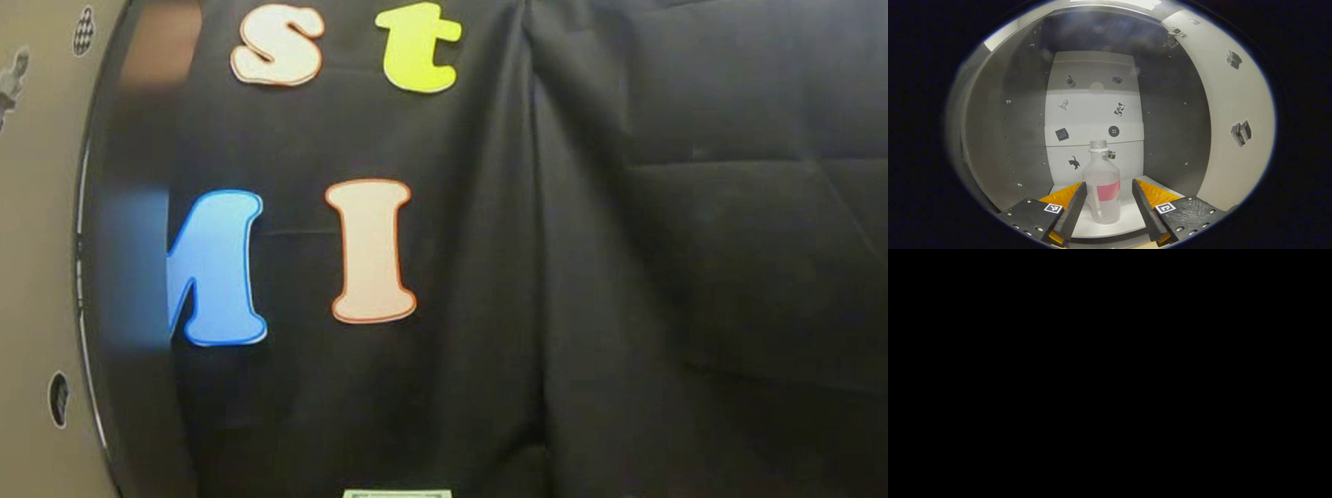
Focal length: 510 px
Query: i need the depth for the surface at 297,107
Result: approximately 846 mm
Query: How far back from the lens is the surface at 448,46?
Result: approximately 968 mm
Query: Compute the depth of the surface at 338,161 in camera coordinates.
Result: approximately 862 mm
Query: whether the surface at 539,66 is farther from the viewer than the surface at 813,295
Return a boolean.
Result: true
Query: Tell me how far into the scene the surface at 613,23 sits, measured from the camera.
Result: approximately 801 mm
